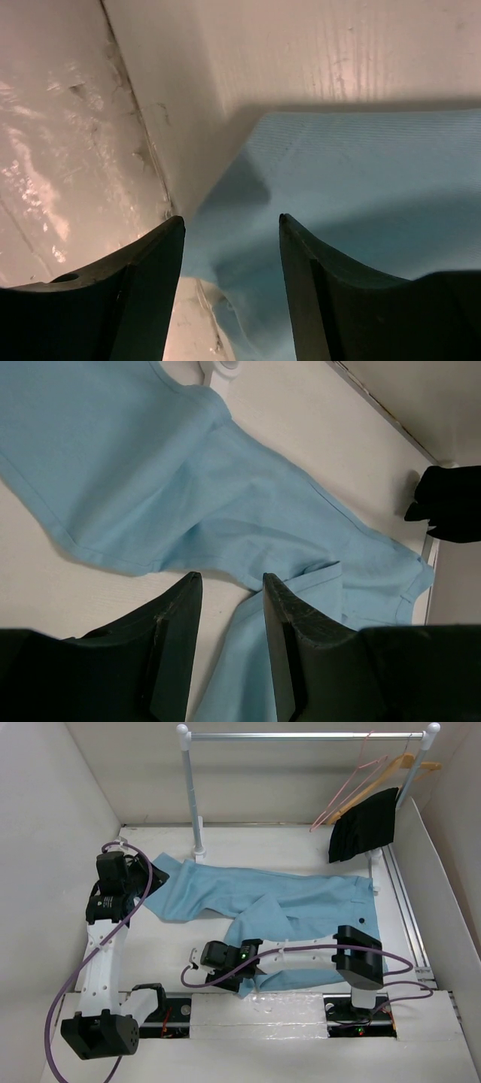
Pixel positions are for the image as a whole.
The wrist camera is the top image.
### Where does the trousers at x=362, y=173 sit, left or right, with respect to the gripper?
Right.

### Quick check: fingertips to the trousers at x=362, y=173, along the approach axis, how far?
Approx. 3.2 centimetres.

